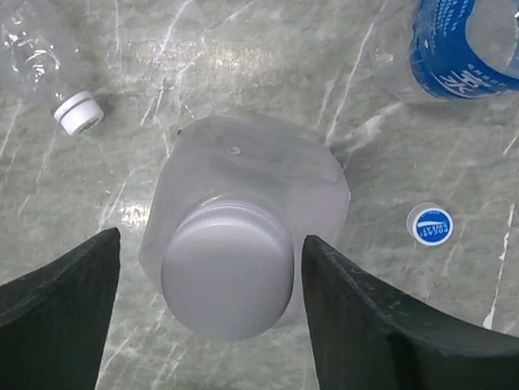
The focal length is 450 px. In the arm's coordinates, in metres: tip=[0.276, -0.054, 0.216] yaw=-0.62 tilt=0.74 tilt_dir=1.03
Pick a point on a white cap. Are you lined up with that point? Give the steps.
White cap: pixel (226, 274)
Going straight down, the gripper lands at: (211, 239)
Error right in the image ≈ 0.008 m
Error up in the image ≈ -0.004 m
Image right, in the arm's axes = (cos(yaw), sin(yaw)) = (cos(-0.62), sin(-0.62)) = (0.814, -0.581)
Image up, in the arm's axes = (-sin(yaw), cos(yaw)) = (0.581, 0.814)
Move = error right × image right + error up × image up = 0.008 × (0.814, -0.581) + (-0.004) × (0.581, 0.814) = (0.004, -0.008) m
Target = tip + move = (0.276, -0.054) + (0.004, -0.008) = (0.280, -0.062) m
Length of the move = √(0.004² + (-0.008)²) = 0.009 m
Lined up (within 0.02 m)? 0.009 < 0.02, so yes
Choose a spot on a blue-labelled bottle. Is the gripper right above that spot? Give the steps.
Blue-labelled bottle: pixel (504, 18)
Going straight down, the gripper lands at: (211, 239)
Error right in the image ≈ 0.102 m
Error up in the image ≈ 0.076 m
Image right, in the arm's axes = (cos(yaw), sin(yaw)) = (cos(-0.62), sin(-0.62)) = (0.814, -0.581)
Image up, in the arm's axes = (-sin(yaw), cos(yaw)) = (0.581, 0.814)
Move = error right × image right + error up × image up = 0.102 × (0.814, -0.581) + 0.076 × (0.581, 0.814) = (0.127, 0.003) m
Target = tip + move = (0.276, -0.054) + (0.127, 0.003) = (0.403, -0.051) m
Length of the move = √(0.127² + 0.003²) = 0.127 m
Lined up (within 0.02 m)? 0.127 ≥ 0.02, so no
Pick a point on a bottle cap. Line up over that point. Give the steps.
Bottle cap: pixel (428, 221)
Going straight down, the gripper lands at: (211, 239)
Error right in the image ≈ 0.139 m
Error up in the image ≈ -0.032 m (as if seen from straight overhead; perspective puts the point's pixel above the landing spot)
Image right, in the arm's axes = (cos(yaw), sin(yaw)) = (cos(-0.62), sin(-0.62)) = (0.814, -0.581)
Image up, in the arm's axes = (-sin(yaw), cos(yaw)) = (0.581, 0.814)
Move = error right × image right + error up × image up = 0.139 × (0.814, -0.581) + (-0.032) × (0.581, 0.814) = (0.095, -0.107) m
Target = tip + move = (0.276, -0.054) + (0.095, -0.107) = (0.371, -0.161) m
Length of the move = √(0.095² + (-0.107)²) = 0.143 m
Lined up before the move (within 0.02 m)? 0.143 ≥ 0.02, so no
